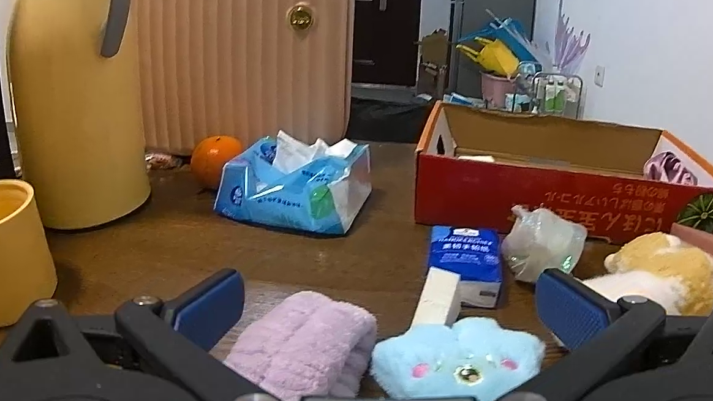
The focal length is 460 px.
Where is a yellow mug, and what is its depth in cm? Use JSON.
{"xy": [0, 231], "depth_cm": 21.3}
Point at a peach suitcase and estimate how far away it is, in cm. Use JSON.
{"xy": [245, 40], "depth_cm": 47.4}
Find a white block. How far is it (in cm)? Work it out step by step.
Pixel: (440, 302)
Edge pixels: (420, 295), (460, 307)
Size in pixels = sqrt((460 - 420)**2 + (307 - 295)**2) = 42 px
Physical size ~ 2.6 cm
Distance from the camera = focal length * physical size / size in pixels = 460 * 2.6 / 42 = 28.5 cm
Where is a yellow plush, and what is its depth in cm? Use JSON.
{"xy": [654, 266], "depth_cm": 24.9}
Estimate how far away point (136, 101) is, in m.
0.39
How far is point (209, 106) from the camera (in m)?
0.50
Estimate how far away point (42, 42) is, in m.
0.29
